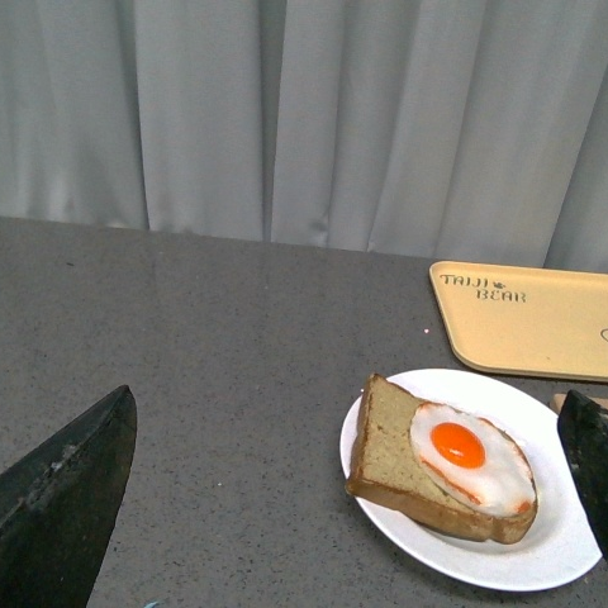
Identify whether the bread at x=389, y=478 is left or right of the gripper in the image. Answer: right
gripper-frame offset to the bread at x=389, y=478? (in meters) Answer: 0.053 meters right, then 0.204 meters down, then 0.163 meters forward
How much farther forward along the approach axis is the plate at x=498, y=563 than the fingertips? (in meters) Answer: approx. 0.126 meters
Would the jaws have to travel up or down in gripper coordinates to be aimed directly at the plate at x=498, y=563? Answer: down
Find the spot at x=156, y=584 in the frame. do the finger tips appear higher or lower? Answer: higher
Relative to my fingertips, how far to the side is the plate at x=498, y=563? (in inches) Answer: 4.9 inches right
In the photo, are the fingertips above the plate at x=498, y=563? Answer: yes
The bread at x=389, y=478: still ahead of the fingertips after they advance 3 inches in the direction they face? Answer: yes
